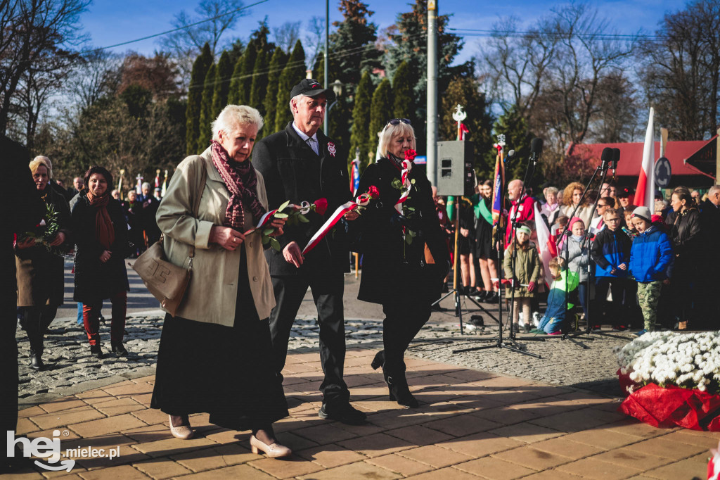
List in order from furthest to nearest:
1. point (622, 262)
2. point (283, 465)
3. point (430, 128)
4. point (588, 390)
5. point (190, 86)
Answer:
1. point (190, 86)
2. point (430, 128)
3. point (622, 262)
4. point (588, 390)
5. point (283, 465)

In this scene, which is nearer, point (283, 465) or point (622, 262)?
point (283, 465)

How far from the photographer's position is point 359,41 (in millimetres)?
44531

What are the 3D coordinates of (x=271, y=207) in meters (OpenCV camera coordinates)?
(-0.57, -0.21, 4.43)

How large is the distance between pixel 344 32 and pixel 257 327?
42.7 meters

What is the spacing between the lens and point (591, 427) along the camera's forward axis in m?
4.39

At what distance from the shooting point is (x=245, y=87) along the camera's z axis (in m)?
42.6

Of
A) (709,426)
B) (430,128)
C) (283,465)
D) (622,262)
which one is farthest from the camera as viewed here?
(430,128)

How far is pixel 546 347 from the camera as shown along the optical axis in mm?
7180

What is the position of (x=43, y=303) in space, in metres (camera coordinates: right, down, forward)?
(-2.94, 0.59, 6.32)

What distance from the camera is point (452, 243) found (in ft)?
40.4

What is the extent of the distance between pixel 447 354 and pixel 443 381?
3.75 feet

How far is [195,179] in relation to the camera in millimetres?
3842

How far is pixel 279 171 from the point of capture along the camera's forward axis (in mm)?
4496

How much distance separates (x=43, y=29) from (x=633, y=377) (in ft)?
75.6

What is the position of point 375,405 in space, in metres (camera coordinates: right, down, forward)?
(0.11, 1.17, 4.82)

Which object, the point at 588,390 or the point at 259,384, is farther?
the point at 588,390

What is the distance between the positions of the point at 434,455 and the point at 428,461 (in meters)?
0.11

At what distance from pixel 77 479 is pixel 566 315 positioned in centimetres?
599

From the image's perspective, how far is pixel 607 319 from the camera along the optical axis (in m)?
9.20

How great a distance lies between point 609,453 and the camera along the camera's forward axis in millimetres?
3891

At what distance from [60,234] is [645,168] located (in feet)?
28.0

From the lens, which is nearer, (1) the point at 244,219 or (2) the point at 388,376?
(1) the point at 244,219
